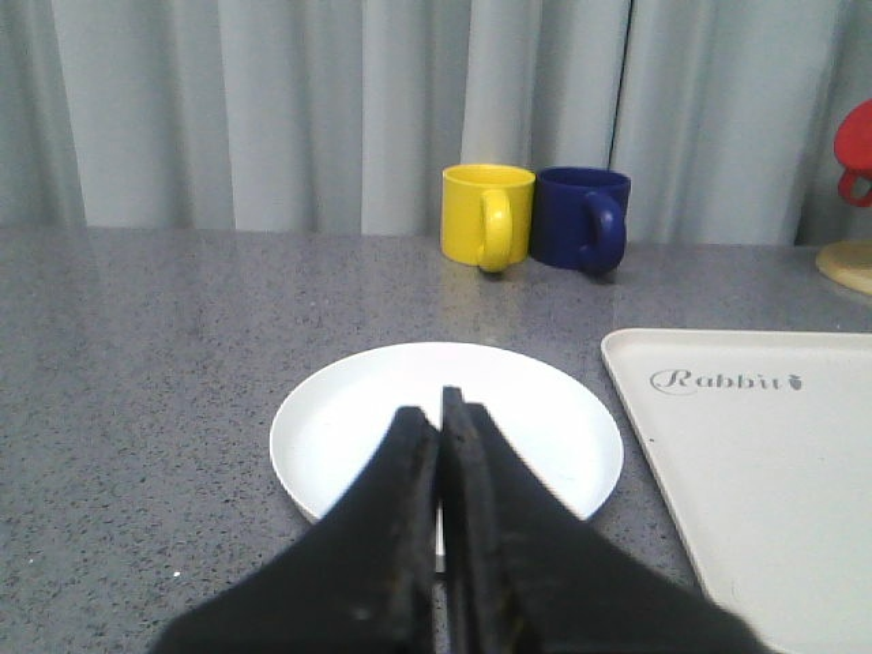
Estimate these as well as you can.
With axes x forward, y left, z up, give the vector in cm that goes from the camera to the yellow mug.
59.8, -4.3, 8.9
